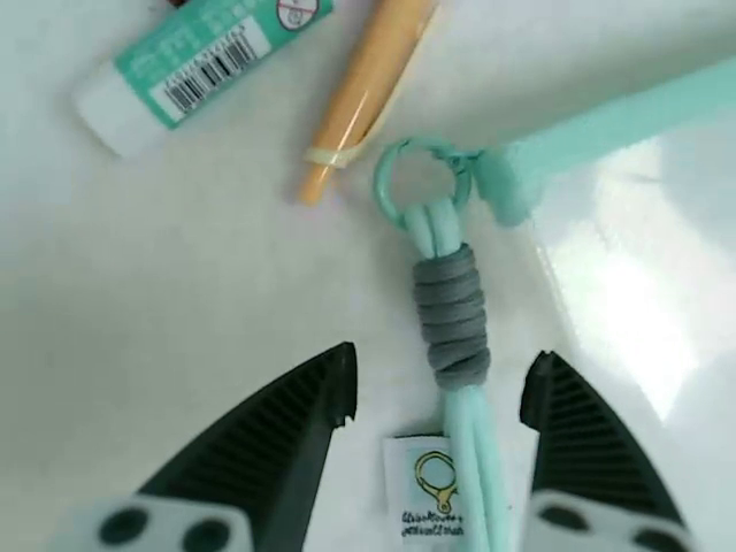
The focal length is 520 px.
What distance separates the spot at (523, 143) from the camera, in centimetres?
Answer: 13.1 cm.
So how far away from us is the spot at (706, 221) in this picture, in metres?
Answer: 0.149 m.
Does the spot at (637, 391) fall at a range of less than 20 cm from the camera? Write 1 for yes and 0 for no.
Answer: 1
